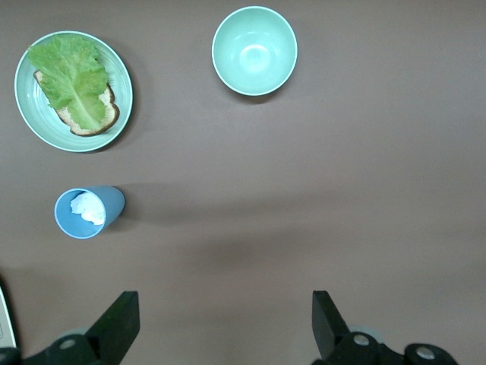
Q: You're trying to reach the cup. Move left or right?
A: left
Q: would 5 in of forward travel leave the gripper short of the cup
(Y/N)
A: Y
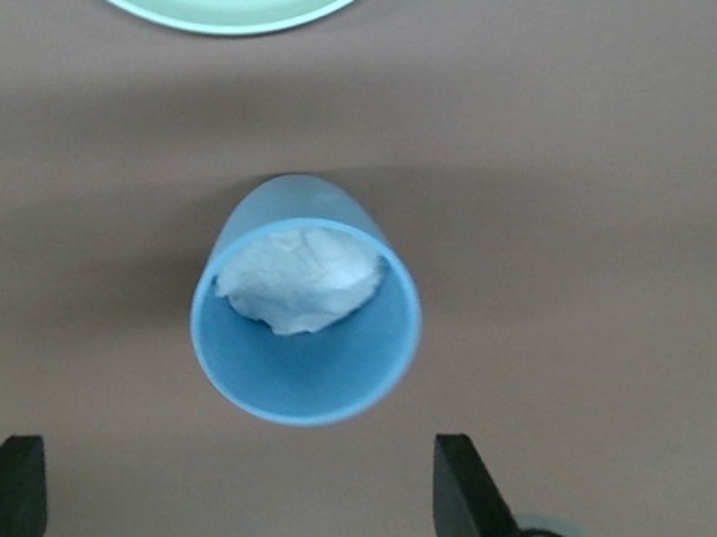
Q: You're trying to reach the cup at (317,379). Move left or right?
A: right
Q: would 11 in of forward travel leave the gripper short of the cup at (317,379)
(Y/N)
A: N
